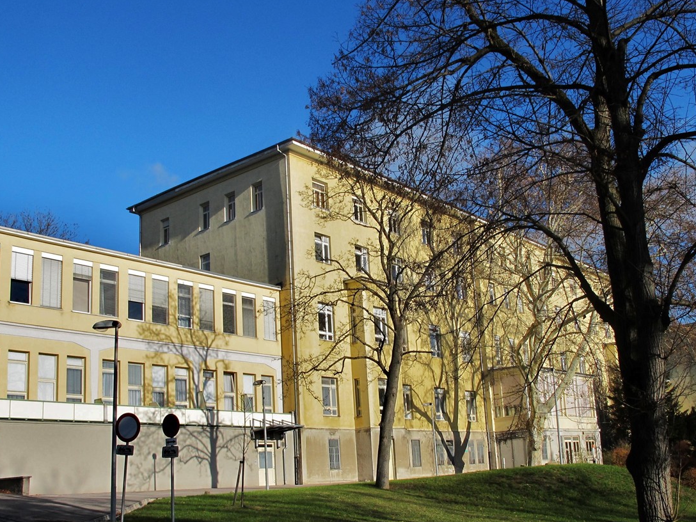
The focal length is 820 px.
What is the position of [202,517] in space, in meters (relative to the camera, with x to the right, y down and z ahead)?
(-3.48, 6.12, 19.71)

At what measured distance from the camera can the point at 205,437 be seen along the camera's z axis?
35.8m

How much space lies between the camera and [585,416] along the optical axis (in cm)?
5504

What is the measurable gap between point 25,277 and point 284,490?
12.6 meters

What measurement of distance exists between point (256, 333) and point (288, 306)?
210 cm

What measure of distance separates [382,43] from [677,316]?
5515 millimetres

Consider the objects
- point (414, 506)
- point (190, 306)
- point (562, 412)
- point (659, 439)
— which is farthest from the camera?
point (562, 412)

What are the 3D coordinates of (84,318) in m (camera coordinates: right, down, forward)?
(-10.51, 2.28, 32.89)

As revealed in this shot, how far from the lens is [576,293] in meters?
51.5

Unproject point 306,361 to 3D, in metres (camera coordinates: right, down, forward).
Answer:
(-1.83, 4.44, 36.49)

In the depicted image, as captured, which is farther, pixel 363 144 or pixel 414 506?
pixel 414 506

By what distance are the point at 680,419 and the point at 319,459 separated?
23.6 m

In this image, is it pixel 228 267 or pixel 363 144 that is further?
pixel 228 267

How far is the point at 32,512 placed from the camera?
2054 centimetres

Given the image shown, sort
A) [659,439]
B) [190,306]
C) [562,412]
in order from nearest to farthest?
[659,439], [190,306], [562,412]

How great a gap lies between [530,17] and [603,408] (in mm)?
47688

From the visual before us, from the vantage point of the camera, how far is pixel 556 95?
10.4m

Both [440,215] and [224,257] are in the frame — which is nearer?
[440,215]

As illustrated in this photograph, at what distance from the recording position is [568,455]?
2091 inches

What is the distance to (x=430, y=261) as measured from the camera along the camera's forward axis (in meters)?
11.0

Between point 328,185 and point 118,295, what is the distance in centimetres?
1296

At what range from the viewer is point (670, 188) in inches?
402

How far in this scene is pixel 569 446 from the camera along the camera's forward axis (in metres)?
53.4
